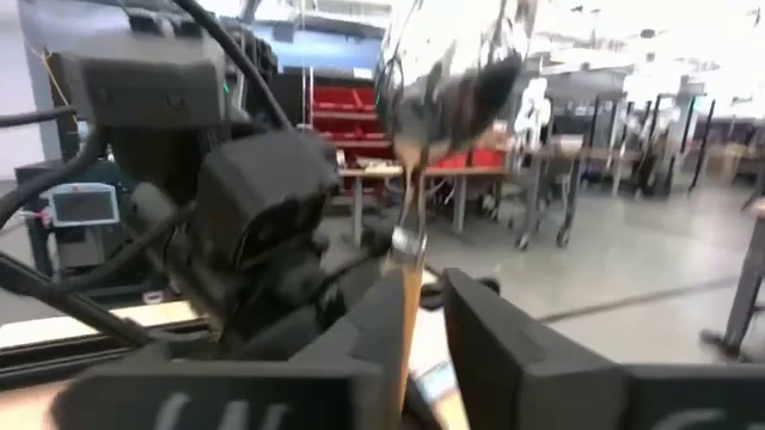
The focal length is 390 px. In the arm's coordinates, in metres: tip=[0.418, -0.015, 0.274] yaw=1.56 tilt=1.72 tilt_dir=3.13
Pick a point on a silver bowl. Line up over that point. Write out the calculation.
Silver bowl: at (445, 72)
Spot straight below the gripper: (420, 283)
Gap right in the picture ≈ 0.004 m
Gap up in the picture ≈ -0.008 m (measured in the arm's xy plane; from this camera angle, the point appears above the landing spot)
Picture right, in the arm's axes = (cos(yaw), sin(yaw)) = (cos(1.56), sin(1.56)) = (0.011, 1.000)
Picture up, in the arm's axes = (-sin(yaw), cos(yaw)) = (-1.000, 0.011)
Move = gap right · picture right + gap up · picture up = 0.004 · (0.011, 1.000) + (-0.008) · (-1.000, 0.011) = (0.008, 0.004) m
New position = tip + move = (0.418, -0.015) + (0.008, 0.004) = (0.426, -0.011) m
Length of the move = √(0.008² + 0.004²) = 0.009 m
Lined up before the move (within 0.02 m)? 0.009 < 0.02, so yes
